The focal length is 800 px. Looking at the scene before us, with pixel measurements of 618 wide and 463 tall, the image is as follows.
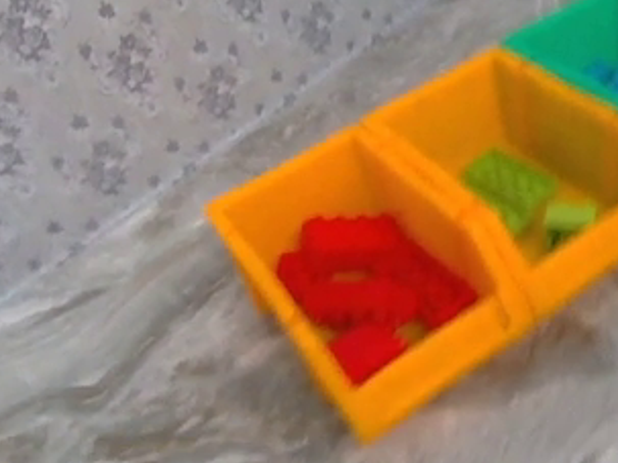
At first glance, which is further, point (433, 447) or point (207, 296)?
point (207, 296)

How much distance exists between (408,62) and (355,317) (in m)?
0.33

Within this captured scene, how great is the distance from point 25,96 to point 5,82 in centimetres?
1.7

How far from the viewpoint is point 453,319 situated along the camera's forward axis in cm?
47.1

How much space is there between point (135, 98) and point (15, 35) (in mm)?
105

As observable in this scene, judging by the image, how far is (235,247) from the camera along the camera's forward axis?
1.581 feet

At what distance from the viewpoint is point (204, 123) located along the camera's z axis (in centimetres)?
70.2

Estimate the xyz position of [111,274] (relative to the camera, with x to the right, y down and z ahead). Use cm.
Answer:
(-14.6, 3.2, 61.8)

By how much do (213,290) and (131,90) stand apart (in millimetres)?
182

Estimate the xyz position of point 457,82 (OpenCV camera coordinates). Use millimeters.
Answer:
(105, -104, 553)

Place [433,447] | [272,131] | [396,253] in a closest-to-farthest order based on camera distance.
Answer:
[433,447]
[396,253]
[272,131]

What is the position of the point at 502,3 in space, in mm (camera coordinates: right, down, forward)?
(187, -221, 756)

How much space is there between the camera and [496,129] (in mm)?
592

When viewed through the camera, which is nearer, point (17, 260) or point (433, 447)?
point (433, 447)

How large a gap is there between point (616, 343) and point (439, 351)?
0.361ft

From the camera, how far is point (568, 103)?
0.50 m

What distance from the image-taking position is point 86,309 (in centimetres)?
59.9

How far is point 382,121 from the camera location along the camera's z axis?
53.9 cm

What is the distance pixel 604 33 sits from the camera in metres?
0.59

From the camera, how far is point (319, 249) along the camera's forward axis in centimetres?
51.4

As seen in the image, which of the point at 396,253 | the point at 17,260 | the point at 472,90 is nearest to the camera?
the point at 396,253

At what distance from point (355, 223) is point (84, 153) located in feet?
0.79

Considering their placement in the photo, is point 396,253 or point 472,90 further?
point 472,90
